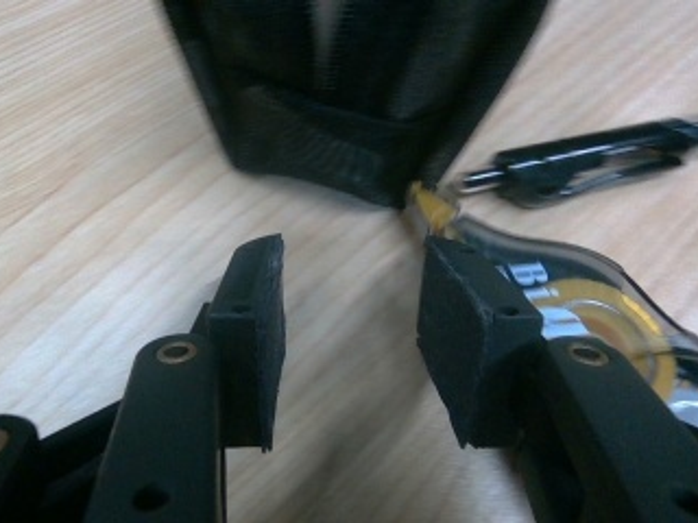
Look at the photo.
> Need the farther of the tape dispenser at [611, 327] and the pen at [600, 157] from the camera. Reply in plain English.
Of the tape dispenser at [611, 327] and the pen at [600, 157], the camera is farther from the pen.
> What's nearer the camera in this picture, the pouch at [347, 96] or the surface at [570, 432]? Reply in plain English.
When the pouch at [347, 96] and the surface at [570, 432] are compared by distance to the camera, the closer is the surface at [570, 432].
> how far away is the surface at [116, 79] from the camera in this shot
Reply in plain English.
The surface at [116, 79] lies at roughly 0.139 m from the camera.
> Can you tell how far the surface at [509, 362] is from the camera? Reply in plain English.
The surface at [509, 362] has a depth from the camera of 0.071 m.
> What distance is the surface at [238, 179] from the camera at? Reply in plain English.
By my estimate, the surface at [238, 179] is 0.126 m from the camera.
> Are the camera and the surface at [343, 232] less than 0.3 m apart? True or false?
true
